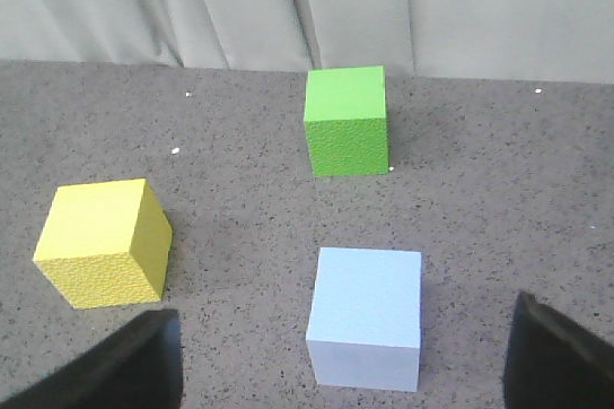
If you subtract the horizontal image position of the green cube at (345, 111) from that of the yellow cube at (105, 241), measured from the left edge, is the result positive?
no
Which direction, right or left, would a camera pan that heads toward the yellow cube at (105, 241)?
left
